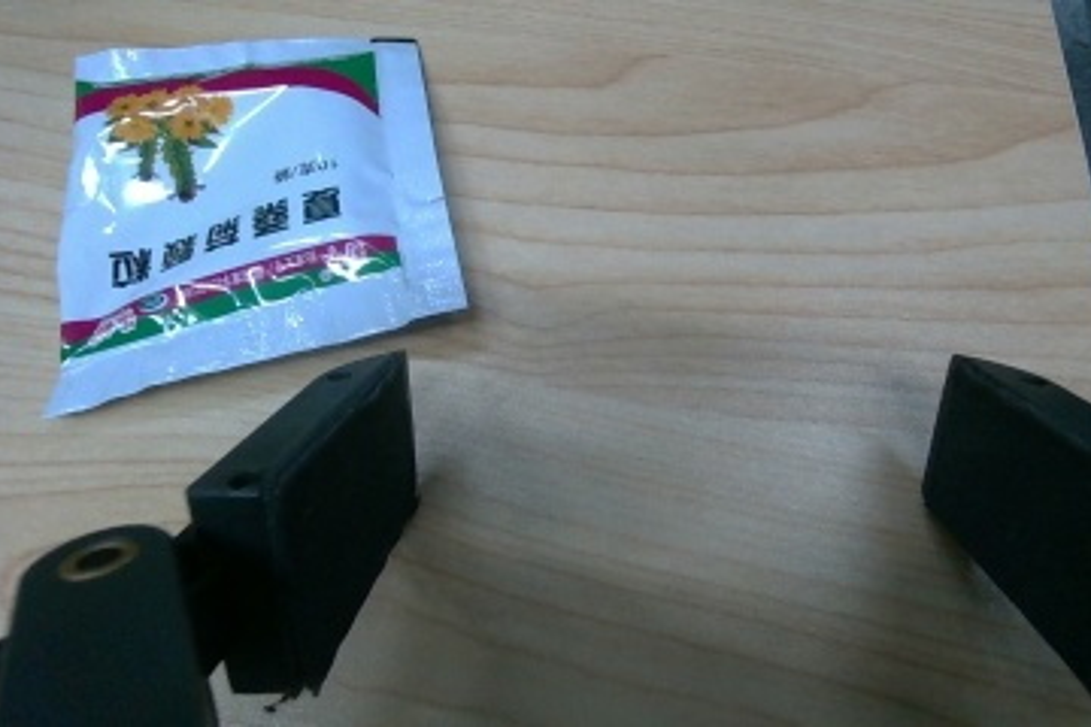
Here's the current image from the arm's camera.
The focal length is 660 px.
Q: What does the thin packet measure across?
(A) 12.8 centimetres
(B) 3.9 centimetres
(C) 7.1 centimetres
A: (C)
